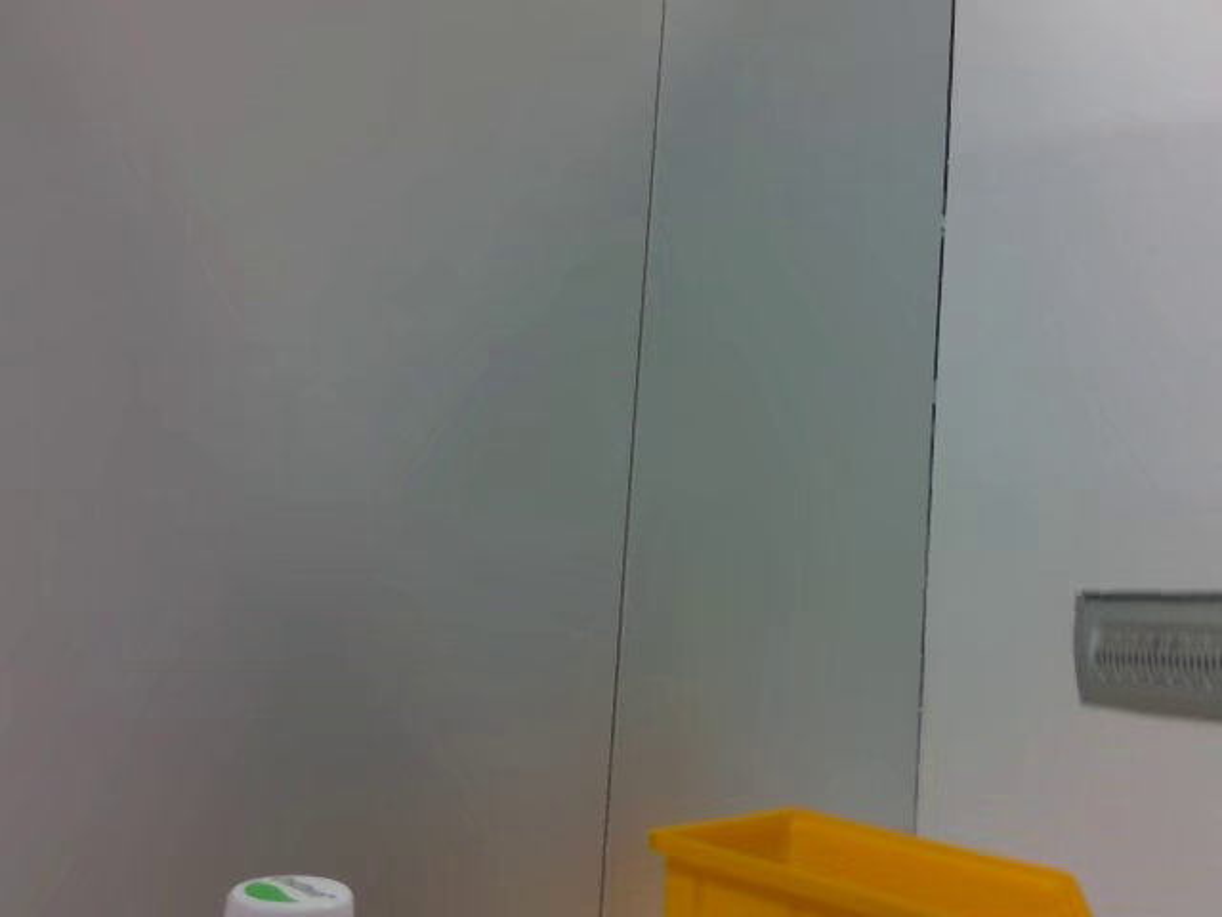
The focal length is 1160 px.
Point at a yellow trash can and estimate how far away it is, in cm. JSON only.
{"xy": [860, 866], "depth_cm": 70.0}
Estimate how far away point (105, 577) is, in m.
0.48
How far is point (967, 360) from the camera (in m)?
1.02
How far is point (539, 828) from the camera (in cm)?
65.9
